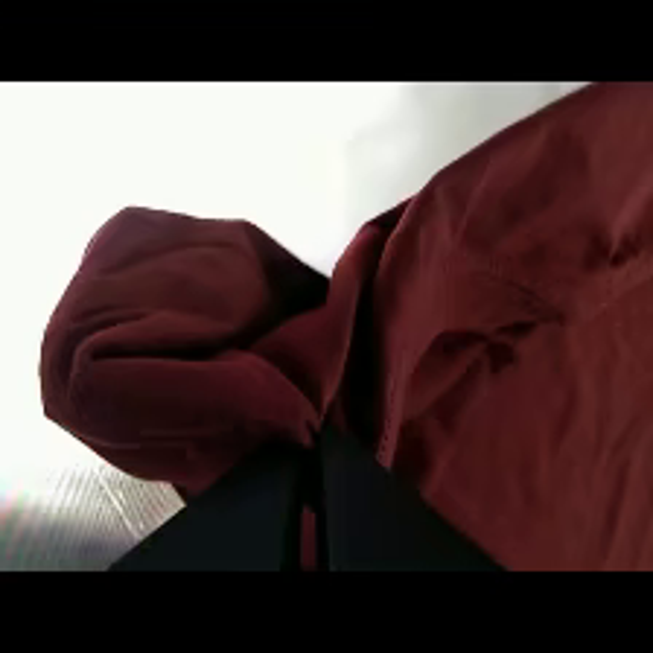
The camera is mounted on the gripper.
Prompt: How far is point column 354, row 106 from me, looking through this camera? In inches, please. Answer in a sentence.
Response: In this image, the depth of point column 354, row 106 is roughly 9.9in.

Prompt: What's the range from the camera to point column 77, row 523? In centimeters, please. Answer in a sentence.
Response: The estimated depth of point column 77, row 523 from the camera is 23.8cm.

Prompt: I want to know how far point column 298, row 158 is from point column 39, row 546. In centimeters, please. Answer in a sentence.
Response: A string stretched from point column 298, row 158 to point column 39, row 546 would measure 15.9cm.

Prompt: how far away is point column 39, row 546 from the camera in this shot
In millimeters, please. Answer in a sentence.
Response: Point column 39, row 546 sits 234mm from the camera.

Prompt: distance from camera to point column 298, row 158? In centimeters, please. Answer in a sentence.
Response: From the viewpoint of this photo, point column 298, row 158 is 24.5cm away.

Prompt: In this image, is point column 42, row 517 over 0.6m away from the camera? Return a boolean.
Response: False

